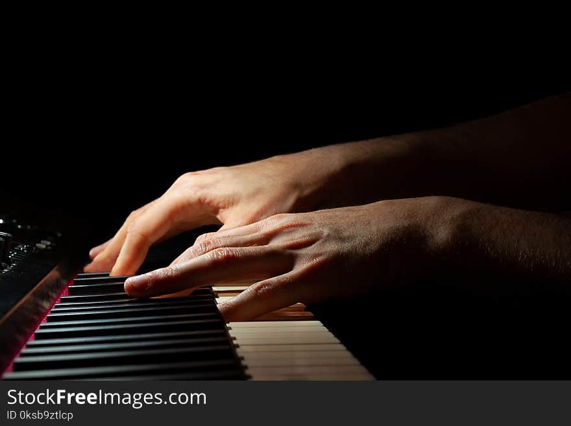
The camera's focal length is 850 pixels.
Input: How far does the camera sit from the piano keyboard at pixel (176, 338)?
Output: It's roughly 38.4 cm from the lens.
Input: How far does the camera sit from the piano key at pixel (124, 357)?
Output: It's roughly 36.3 cm from the lens.
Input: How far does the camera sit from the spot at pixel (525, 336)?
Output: It's roughly 55.3 cm from the lens.
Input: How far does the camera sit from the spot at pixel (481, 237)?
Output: It's roughly 47.6 cm from the lens.
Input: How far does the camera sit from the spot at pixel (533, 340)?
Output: It's roughly 55.1 cm from the lens.
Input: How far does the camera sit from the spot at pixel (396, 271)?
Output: It's roughly 46.1 cm from the lens.
